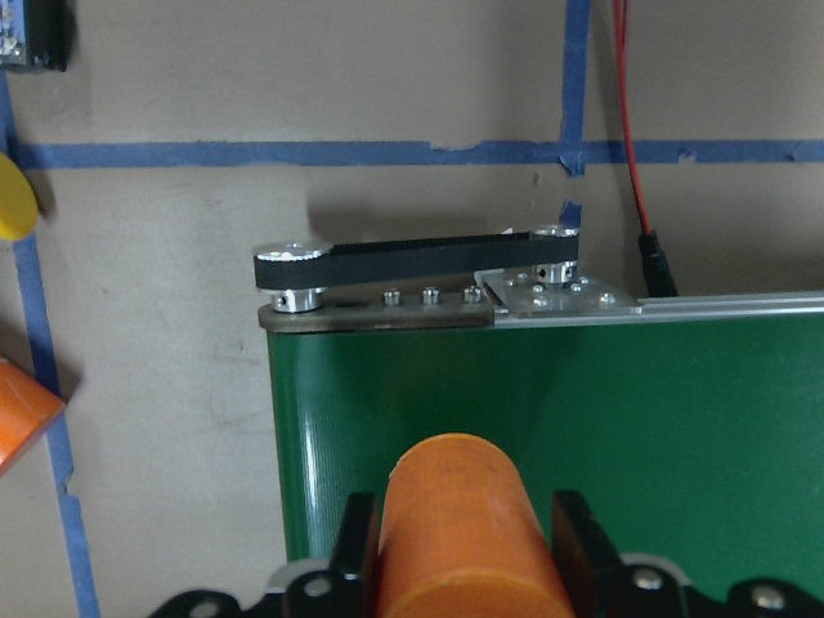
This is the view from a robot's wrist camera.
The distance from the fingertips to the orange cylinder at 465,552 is 3.5 cm.
